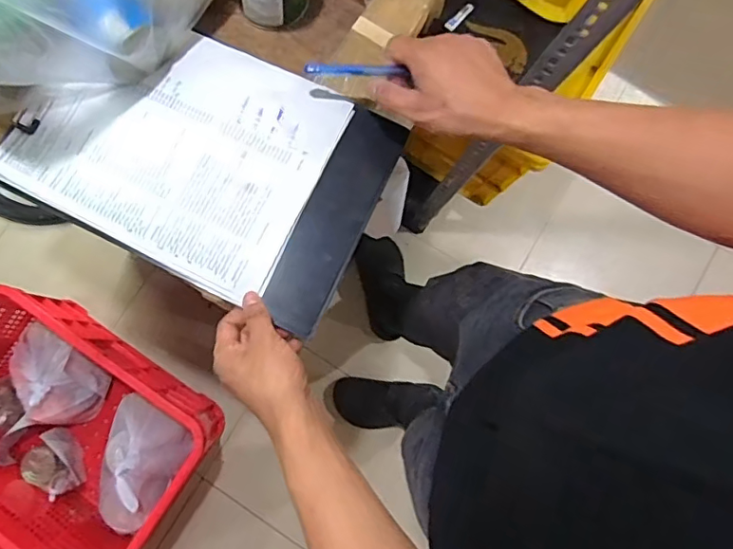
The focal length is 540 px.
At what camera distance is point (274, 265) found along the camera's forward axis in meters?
0.490

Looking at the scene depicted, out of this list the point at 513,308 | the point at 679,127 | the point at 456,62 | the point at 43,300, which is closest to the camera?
the point at 679,127

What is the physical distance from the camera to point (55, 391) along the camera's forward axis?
110.1 cm

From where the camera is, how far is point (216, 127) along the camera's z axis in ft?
1.629

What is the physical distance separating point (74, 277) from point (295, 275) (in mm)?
1067

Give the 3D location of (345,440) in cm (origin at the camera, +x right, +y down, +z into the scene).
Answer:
(-5.9, 39.3, 131.0)

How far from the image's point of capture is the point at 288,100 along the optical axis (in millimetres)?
514

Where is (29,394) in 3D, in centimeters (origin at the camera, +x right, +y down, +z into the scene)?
(-72.0, 25.9, 107.2)

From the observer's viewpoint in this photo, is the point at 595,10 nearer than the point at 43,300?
Yes

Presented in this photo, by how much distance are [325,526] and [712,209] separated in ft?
1.095

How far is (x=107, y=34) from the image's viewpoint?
1.354ft

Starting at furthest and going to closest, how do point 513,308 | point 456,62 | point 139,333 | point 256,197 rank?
1. point 139,333
2. point 513,308
3. point 256,197
4. point 456,62

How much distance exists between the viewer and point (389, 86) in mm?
473

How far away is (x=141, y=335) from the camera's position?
127.8 centimetres

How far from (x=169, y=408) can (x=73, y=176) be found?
0.621 metres

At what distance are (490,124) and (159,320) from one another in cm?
109.3

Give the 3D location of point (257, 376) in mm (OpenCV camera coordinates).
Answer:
(-87, 79, 417)

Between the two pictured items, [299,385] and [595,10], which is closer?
[299,385]

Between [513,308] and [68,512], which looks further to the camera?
[68,512]

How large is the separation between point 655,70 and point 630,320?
195.2 cm

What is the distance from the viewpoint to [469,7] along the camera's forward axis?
694 mm

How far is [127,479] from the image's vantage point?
1027mm
